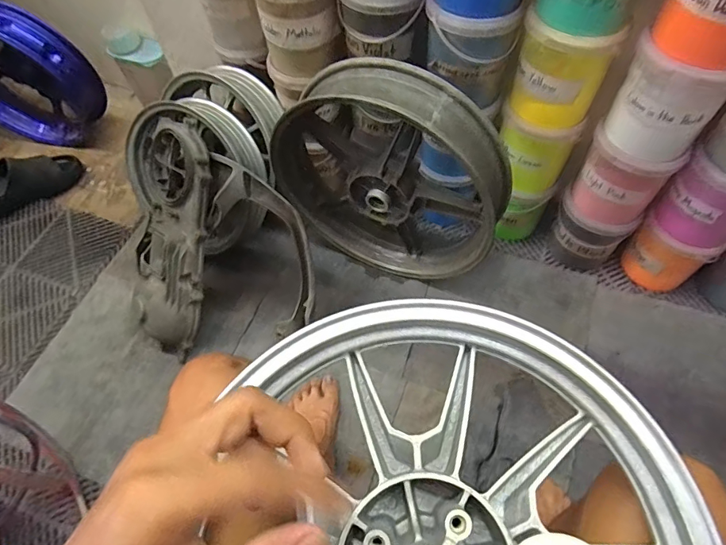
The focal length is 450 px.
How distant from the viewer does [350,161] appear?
2.889ft

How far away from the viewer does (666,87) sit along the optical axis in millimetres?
632

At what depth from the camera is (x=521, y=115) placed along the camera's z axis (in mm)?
796

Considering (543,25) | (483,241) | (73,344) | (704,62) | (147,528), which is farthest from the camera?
(73,344)

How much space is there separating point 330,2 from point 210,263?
1.994ft

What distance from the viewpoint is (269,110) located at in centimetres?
97.5

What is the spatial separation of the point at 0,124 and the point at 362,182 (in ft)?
3.560

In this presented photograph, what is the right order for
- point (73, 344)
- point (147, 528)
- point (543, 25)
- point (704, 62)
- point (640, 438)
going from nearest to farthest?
point (147, 528) → point (640, 438) → point (704, 62) → point (543, 25) → point (73, 344)

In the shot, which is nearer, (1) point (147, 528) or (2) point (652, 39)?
(1) point (147, 528)

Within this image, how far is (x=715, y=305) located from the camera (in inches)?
37.22

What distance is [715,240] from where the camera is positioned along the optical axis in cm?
82.7

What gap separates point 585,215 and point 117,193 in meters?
1.167

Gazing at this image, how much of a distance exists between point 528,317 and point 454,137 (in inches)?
17.71

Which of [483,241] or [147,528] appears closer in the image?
[147,528]

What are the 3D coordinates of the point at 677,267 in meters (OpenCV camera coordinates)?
(0.658, -0.011, 0.911)

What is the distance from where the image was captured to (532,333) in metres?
0.356

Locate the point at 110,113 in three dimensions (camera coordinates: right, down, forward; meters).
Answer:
(-0.742, -0.470, 1.373)

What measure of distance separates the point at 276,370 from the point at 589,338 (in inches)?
30.94

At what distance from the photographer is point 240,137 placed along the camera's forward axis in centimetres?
95.2

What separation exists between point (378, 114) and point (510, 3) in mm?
308

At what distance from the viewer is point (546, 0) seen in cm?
66.6

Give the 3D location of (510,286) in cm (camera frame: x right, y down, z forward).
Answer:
(33.7, 3.2, 101.0)

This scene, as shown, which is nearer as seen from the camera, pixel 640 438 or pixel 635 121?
pixel 640 438
